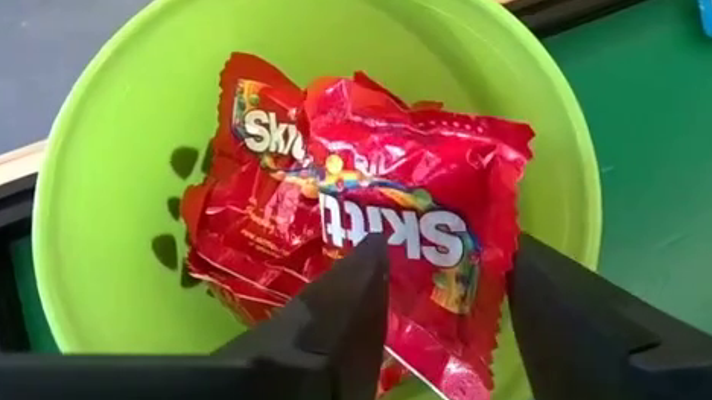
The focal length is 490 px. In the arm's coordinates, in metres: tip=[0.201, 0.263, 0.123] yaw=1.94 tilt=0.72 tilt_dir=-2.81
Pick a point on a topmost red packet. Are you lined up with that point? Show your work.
Topmost red packet: at (420, 183)
Going straight down, the gripper lands at: (453, 257)
Gap right in the image ≈ -0.008 m
Gap up in the image ≈ 0.016 m
Image right, in the arm's axes = (cos(yaw), sin(yaw)) = (cos(1.94), sin(1.94)) = (-0.361, 0.933)
Image up, in the arm's axes = (-sin(yaw), cos(yaw)) = (-0.933, -0.361)
Move = gap right * image right + gap up * image up = -0.008 * (-0.361, 0.933) + 0.016 * (-0.933, -0.361) = (-0.012, -0.013) m
Target = tip + move = (0.201, 0.263) + (-0.012, -0.013) = (0.189, 0.250) m
Distance to move = sqrt((-0.012)^2 + (-0.013)^2) = 0.018 m
Lined up (within 0.02 m)? 0.018 < 0.02, so yes
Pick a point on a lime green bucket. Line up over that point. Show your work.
Lime green bucket: at (99, 122)
Going straight down, the gripper lands at: (453, 257)
Gap right in the image ≈ -0.097 m
Gap up in the image ≈ 0.042 m
Image right, in the arm's axes = (cos(yaw), sin(yaw)) = (cos(1.94), sin(1.94)) = (-0.361, 0.933)
Image up, in the arm's axes = (-sin(yaw), cos(yaw)) = (-0.933, -0.361)
Move = gap right * image right + gap up * image up = -0.097 * (-0.361, 0.933) + 0.042 * (-0.933, -0.361) = (-0.004, -0.106) m
Target = tip + move = (0.201, 0.263) + (-0.004, -0.106) = (0.197, 0.157) m
Distance to move = sqrt((-0.004)^2 + (-0.106)^2) = 0.106 m
Lined up already (within 0.02 m)? 0.106 >= 0.02, so no
